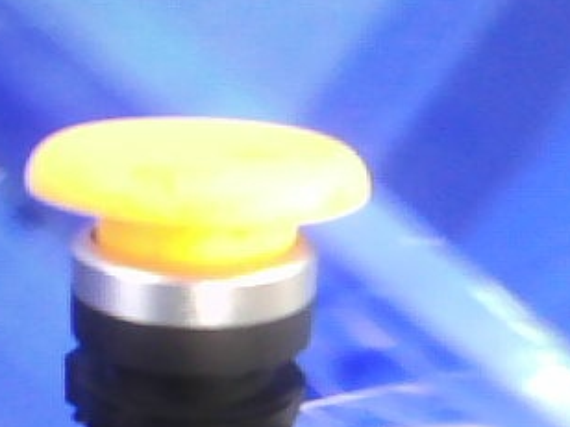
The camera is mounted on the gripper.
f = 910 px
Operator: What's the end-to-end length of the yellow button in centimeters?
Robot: 3.9 centimetres.
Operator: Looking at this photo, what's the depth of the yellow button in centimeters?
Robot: 9.8 centimetres.
